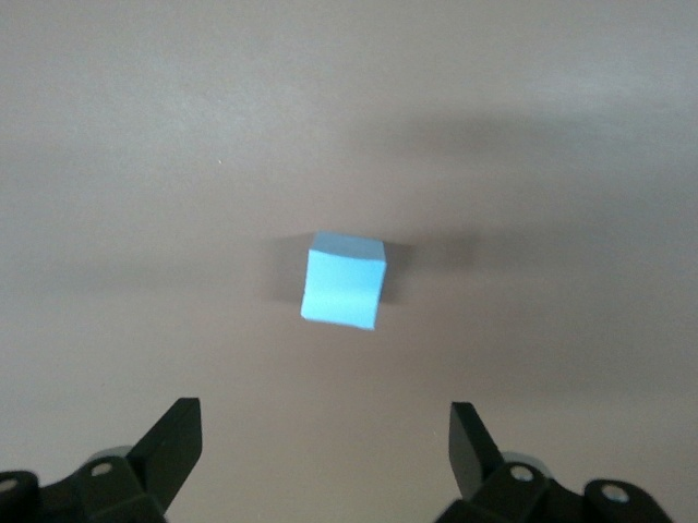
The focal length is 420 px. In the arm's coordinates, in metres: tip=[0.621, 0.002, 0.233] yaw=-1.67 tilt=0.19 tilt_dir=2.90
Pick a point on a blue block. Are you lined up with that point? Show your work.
Blue block: pixel (345, 275)
Spot straight below the gripper: (344, 283)
Error right in the image ≈ 0.000 m
Error up in the image ≈ 0.007 m
Image right, in the arm's axes = (cos(yaw), sin(yaw)) = (cos(-1.67), sin(-1.67)) = (-0.099, -0.995)
Image up, in the arm's axes = (-sin(yaw), cos(yaw)) = (0.995, -0.099)
Move = error right × image right + error up × image up = 0.000 × (-0.099, -0.995) + 0.007 × (0.995, -0.099) = (0.007, -0.001) m
Target = tip + move = (0.621, 0.002) + (0.007, -0.001) = (0.628, 0.001) m
Length of the move = √(0.007² + (-0.001)²) = 0.007 m
Lined up (within 0.02 m)? 0.007 < 0.02, so yes
